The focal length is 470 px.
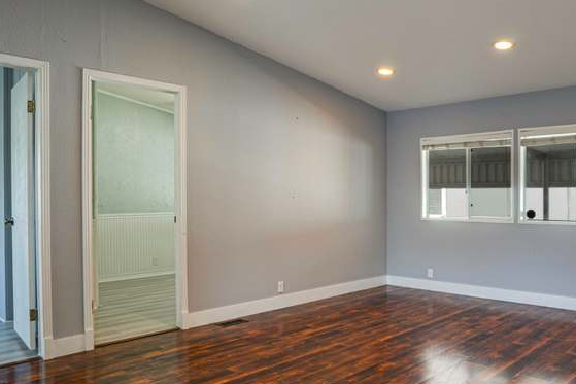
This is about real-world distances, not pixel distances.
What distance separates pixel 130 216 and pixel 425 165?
452 cm

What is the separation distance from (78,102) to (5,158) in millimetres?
1437

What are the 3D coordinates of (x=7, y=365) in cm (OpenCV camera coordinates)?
(-202, 128, 366)

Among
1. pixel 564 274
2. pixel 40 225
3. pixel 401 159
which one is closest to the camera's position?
pixel 40 225

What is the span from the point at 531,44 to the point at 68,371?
14.8 feet

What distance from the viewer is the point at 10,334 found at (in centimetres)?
449

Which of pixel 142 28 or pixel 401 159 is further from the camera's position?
pixel 401 159

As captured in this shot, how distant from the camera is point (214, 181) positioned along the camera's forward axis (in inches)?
187

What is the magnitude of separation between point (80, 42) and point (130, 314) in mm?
2698

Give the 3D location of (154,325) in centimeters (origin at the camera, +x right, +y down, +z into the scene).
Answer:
(-125, 129, 462)

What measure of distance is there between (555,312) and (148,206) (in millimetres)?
6078

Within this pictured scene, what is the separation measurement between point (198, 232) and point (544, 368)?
316 cm

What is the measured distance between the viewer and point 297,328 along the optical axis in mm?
4389

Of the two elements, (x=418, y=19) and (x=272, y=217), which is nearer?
(x=418, y=19)

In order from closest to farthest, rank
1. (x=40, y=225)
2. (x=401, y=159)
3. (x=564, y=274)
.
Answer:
1. (x=40, y=225)
2. (x=564, y=274)
3. (x=401, y=159)

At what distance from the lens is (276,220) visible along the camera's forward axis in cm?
526

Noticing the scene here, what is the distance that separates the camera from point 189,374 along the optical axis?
10.9ft

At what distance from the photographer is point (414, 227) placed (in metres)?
6.29

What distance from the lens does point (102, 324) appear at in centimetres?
469

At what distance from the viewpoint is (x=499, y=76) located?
479cm

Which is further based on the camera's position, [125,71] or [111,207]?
[111,207]

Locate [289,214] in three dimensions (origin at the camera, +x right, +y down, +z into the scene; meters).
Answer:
(0.04, 0.27, 5.40)

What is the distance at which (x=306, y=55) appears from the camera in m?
4.97
